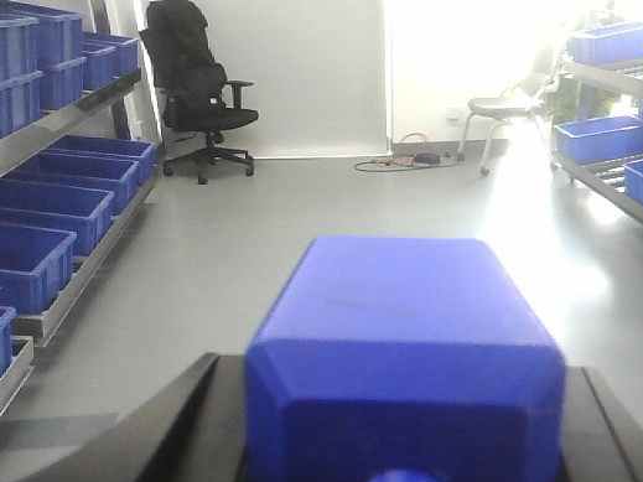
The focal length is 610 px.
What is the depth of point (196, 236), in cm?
307.5
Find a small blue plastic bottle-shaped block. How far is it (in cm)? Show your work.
Location: (405, 372)
Opposite edges: (248, 415), (560, 415)
Span in pixels = 560 − 248 = 312 px
Real span ≈ 4.0 cm
Depth = focal length × real span / span in pixels = 610 × 4.0 / 312 = 7.8 cm
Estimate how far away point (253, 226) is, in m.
3.265
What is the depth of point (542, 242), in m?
2.994
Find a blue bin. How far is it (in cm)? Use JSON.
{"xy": [34, 253], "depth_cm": 204.5}
